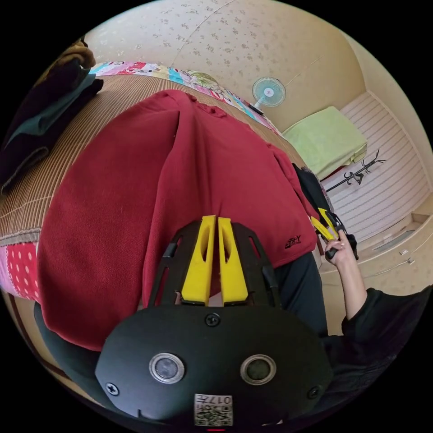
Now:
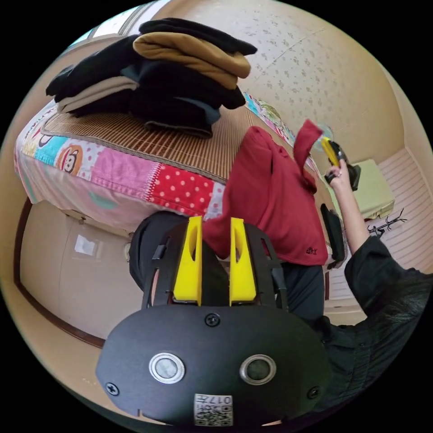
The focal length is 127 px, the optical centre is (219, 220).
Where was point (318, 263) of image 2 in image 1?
[305, 251]
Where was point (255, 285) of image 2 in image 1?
on the gripper
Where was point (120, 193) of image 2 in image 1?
out of view
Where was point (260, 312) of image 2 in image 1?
on the gripper
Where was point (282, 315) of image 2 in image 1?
on the gripper
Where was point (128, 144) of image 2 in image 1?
out of view
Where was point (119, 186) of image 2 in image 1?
out of view
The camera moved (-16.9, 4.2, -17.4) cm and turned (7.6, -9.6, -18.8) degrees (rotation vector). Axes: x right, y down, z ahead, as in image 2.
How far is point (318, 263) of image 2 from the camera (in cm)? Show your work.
In image 1: (305, 251)
Lens distortion: too large to triangulate
Depth by eye ~ 44.5 cm
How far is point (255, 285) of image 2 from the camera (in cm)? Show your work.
In image 1: it moves with the camera, so can't triangulate
Depth by eye ~ 6.7 cm
